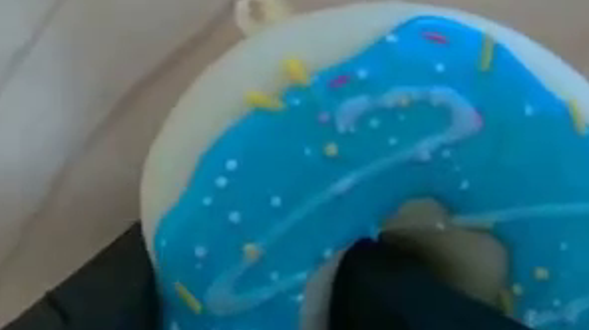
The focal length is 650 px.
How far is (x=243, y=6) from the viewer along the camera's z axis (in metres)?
0.106

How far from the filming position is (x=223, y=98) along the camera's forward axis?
84mm

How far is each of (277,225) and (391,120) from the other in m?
0.019

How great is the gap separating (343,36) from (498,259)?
36 millimetres

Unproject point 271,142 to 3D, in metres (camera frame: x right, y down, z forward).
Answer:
(-0.003, -0.003, 0.082)

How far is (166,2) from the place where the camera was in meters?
0.104

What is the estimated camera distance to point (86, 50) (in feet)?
0.335

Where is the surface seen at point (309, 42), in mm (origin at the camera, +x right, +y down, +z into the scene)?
(2, -16, 84)

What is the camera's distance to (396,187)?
0.282 feet

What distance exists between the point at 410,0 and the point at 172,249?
0.197 feet

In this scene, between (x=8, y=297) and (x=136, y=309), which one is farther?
(x=8, y=297)

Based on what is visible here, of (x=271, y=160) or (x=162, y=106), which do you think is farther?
(x=162, y=106)

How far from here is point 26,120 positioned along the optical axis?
101 millimetres

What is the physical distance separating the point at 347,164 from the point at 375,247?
0.017 meters

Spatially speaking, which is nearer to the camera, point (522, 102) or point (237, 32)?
point (522, 102)

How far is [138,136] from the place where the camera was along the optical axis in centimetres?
10.6

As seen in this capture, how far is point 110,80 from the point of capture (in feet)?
0.340

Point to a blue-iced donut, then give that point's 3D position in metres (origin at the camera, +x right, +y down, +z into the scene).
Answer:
(418, 241), at (0.017, 0.010, 0.093)
